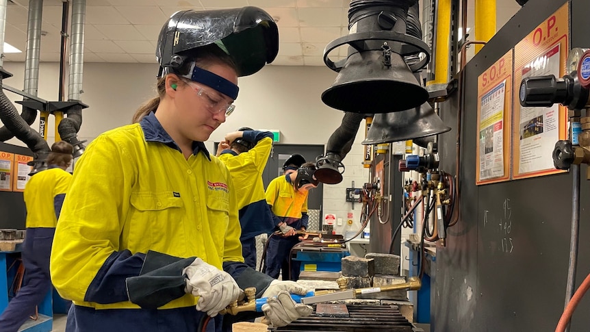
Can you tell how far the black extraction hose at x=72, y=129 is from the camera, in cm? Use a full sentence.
The black extraction hose at x=72, y=129 sits 451 centimetres from the camera.
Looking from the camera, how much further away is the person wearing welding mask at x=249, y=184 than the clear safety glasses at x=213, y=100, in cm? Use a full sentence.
Along the viewing axis, the person wearing welding mask at x=249, y=184 lies beyond the clear safety glasses at x=213, y=100 by 162 centimetres.
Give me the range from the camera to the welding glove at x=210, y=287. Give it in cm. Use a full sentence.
The z-distance from the camera to the welding glove at x=210, y=287 is 138 centimetres.
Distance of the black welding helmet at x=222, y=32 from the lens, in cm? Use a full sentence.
The depth of the black welding helmet at x=222, y=32 is 152 centimetres.
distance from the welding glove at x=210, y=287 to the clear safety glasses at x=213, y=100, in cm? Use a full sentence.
The clear safety glasses at x=213, y=100 lie at a distance from the welding glove at x=210, y=287 of about 50 centimetres.
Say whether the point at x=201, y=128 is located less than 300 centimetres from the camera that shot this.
yes
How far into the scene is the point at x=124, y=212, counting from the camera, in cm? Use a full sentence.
Measured from the camera, the point at x=124, y=212 is 144 centimetres away.
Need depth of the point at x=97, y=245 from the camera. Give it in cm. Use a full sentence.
The point at x=97, y=245 has a depth from the camera of 137 centimetres.
